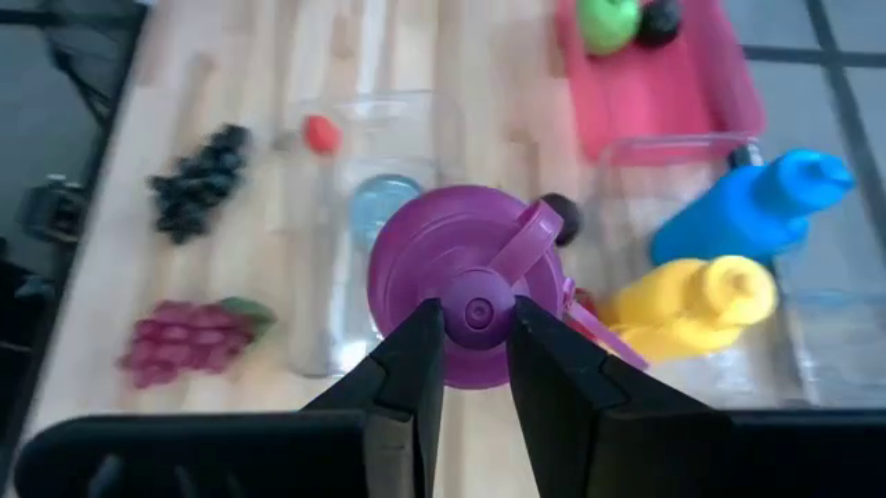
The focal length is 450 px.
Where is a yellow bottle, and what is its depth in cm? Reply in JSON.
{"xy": [681, 313], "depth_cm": 32.6}
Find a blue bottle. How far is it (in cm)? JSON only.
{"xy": [745, 220], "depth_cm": 36.1}
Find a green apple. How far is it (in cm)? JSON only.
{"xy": [611, 22], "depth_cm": 51.8}
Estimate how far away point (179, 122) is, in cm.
52.4
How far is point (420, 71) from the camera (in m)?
0.56
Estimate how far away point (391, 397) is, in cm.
6.2
